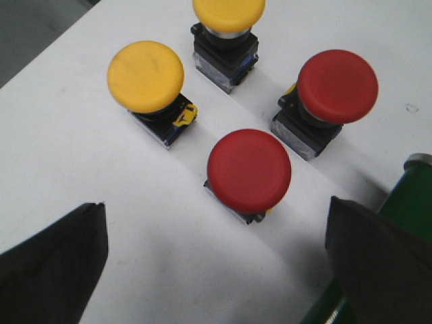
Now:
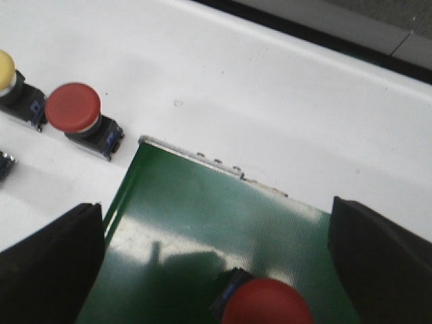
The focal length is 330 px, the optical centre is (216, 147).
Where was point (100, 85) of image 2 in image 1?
hidden
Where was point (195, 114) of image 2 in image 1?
out of view
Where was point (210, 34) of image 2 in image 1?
out of view
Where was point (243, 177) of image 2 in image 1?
out of view
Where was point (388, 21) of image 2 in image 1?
out of view
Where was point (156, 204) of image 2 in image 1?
out of view
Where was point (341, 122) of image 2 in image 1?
out of view
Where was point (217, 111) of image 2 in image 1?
out of view
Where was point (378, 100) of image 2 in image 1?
out of view
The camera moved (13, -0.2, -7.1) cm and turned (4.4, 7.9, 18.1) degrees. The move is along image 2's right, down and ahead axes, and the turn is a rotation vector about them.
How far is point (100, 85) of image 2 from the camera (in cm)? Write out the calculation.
Same point in image 1: hidden, so can't triangulate
Estimated depth ≈ 32.8 cm
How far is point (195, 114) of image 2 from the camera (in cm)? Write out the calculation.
Same point in image 1: out of view, so can't triangulate
Estimated depth ≈ 32.2 cm
